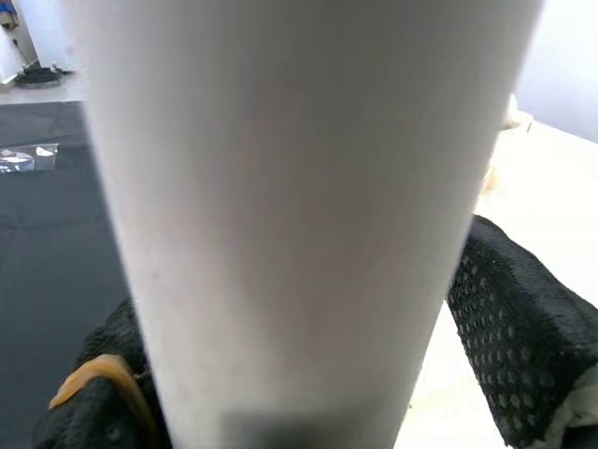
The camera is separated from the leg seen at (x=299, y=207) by 48 millimeters.
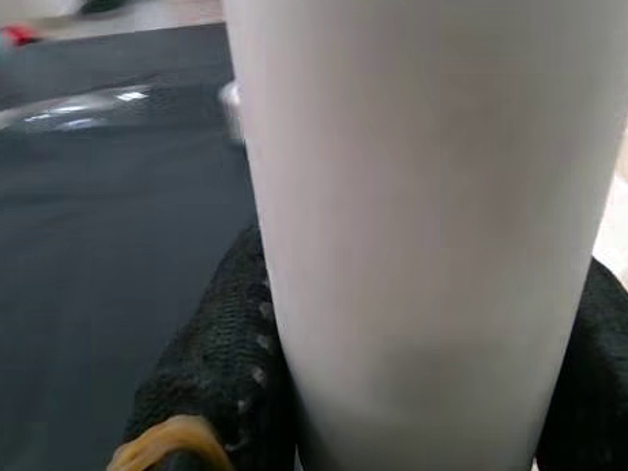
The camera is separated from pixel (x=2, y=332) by 276 millimeters.
